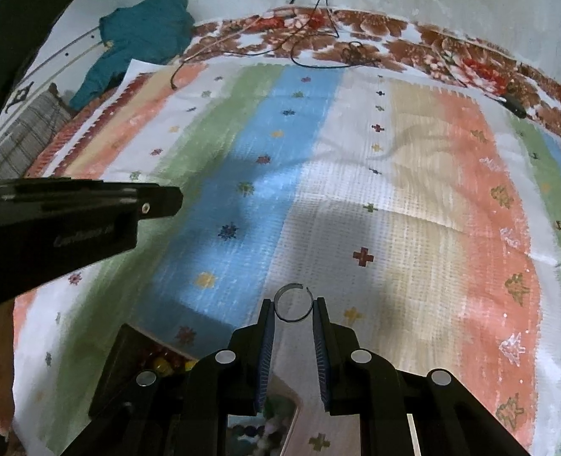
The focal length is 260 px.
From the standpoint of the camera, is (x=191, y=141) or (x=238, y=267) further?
(x=191, y=141)

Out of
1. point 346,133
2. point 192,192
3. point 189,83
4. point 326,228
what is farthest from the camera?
point 189,83

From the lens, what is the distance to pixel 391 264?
23.3 cm

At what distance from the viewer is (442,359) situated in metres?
0.175

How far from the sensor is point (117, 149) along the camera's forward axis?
0.407m

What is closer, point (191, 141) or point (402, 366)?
point (402, 366)

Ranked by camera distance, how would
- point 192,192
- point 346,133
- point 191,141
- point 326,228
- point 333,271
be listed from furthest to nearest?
point 191,141, point 346,133, point 192,192, point 326,228, point 333,271

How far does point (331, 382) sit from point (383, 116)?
408 mm

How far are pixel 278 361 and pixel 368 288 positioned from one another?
10.3cm

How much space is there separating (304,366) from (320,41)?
2.446 ft

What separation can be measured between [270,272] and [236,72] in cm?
48.4

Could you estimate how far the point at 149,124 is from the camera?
436mm

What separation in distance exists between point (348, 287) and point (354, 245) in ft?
0.146

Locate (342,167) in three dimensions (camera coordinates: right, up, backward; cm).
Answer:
(7.4, 7.5, -30.4)

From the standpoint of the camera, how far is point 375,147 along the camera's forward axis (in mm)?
327

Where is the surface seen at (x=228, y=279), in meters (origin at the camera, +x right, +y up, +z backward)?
(-0.051, -0.049, -0.246)

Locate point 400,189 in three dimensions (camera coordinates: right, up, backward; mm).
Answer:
(137, 46, -276)

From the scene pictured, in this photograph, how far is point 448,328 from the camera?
0.621 ft

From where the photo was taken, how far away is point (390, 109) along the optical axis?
38.1 centimetres

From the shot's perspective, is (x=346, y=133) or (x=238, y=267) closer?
(x=238, y=267)

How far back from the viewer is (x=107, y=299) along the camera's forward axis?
237 mm

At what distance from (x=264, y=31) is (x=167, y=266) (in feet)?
2.479

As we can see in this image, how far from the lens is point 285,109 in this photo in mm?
399
